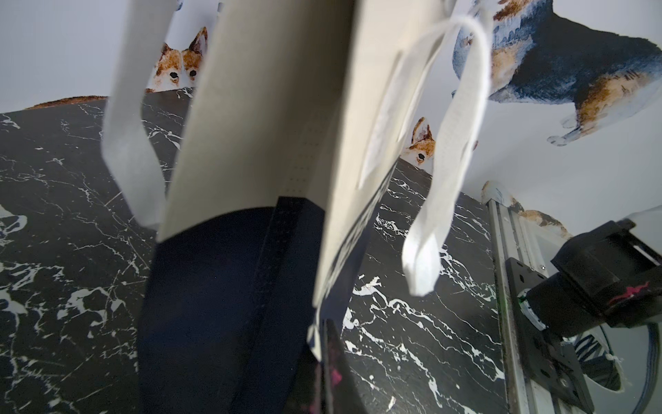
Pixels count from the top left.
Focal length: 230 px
Of the surface at (503, 175) and the surface at (452, 397), is the latter farther from the camera? Yes or no? no
Tell me the distance from the viewpoint to the surface at (542, 250). Don't use digits. forty-eight centimetres
What distance is the surface at (431, 385) from the camera at? Don't use digits. twenty-four centimetres
The surface at (414, 371) and the surface at (513, 292): which one is nearer to the camera? the surface at (414, 371)
Less than 100 centimetres between the lens and the surface at (506, 71)? Yes or no? yes
